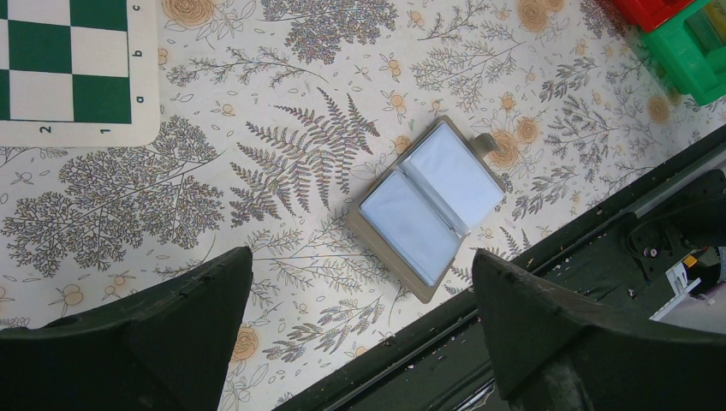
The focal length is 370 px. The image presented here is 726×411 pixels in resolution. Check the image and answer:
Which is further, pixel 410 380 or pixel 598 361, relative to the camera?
pixel 410 380

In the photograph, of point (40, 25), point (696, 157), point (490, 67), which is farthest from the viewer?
point (696, 157)

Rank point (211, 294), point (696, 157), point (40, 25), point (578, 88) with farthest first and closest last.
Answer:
1. point (696, 157)
2. point (578, 88)
3. point (40, 25)
4. point (211, 294)

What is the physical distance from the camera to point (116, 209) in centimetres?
27.4

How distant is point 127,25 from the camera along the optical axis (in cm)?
28.6

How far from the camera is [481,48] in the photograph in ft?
1.294

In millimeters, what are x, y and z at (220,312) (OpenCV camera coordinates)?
(-46, 33, 116)

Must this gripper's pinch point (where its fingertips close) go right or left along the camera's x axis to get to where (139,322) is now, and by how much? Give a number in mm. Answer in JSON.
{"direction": "left", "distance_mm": 45}

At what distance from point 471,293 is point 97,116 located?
35.6 centimetres

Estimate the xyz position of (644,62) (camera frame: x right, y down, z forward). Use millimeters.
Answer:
(365, -191, 475)

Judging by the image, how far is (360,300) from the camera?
32.8 centimetres

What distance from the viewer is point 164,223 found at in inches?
11.18

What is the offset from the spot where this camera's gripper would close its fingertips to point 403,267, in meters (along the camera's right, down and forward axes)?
(0.035, 0.031, 0.163)

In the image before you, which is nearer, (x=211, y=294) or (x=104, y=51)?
(x=211, y=294)

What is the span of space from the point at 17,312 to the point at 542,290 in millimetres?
328

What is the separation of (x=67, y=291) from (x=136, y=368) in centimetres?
25.1

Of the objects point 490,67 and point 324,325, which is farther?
point 490,67

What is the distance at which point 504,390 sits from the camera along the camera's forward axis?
11.3cm

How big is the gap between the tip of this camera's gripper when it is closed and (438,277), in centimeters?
19.3

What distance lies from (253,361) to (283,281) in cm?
6.8

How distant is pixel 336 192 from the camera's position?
33.0 cm

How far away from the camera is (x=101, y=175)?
0.273 meters

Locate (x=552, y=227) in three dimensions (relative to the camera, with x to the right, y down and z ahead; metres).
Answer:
(0.207, 0.020, 0.404)

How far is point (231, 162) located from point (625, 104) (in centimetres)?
47.3

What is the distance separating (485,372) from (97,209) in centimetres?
36.9

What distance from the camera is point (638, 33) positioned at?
18.72 inches

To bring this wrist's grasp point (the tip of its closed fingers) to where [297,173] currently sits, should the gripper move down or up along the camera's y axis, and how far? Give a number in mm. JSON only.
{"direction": "up", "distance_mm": 50}
